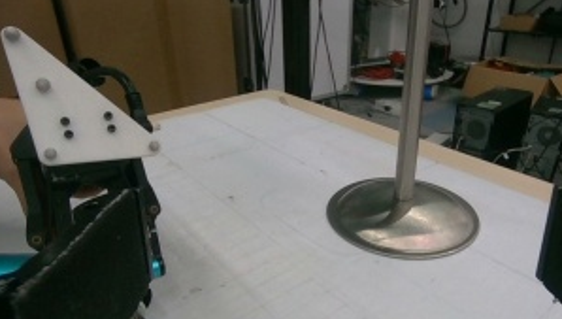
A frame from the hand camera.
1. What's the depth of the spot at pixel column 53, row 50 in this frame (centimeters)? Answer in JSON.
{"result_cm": 182.5}
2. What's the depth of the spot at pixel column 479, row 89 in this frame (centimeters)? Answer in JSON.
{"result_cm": 265.1}
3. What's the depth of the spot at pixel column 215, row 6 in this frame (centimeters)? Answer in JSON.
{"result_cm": 211.6}
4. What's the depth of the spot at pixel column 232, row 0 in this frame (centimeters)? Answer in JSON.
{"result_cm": 227.8}
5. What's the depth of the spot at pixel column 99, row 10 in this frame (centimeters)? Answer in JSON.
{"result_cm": 180.6}
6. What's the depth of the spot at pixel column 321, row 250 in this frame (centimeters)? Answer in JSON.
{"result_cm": 35.7}
